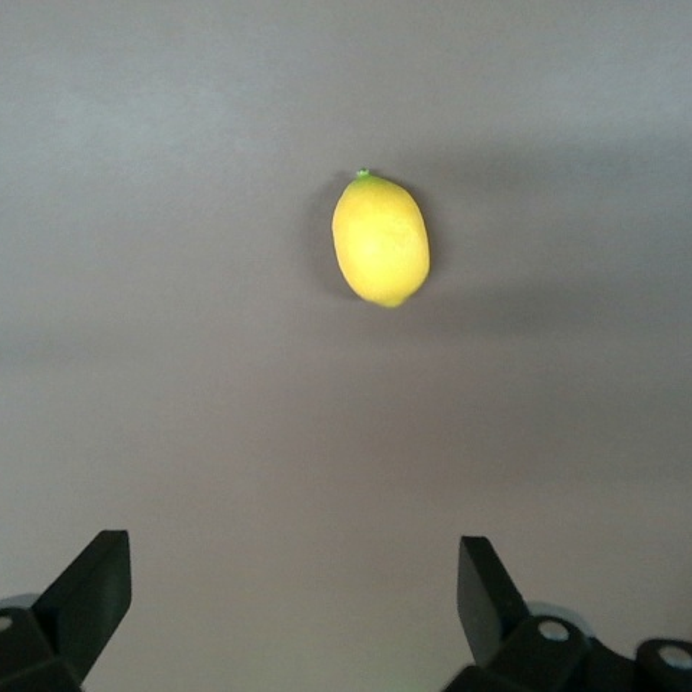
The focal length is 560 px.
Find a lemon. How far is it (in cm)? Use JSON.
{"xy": [378, 227], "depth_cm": 35.7}
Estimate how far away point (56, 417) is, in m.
0.467
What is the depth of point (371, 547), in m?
0.510
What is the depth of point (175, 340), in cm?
44.4
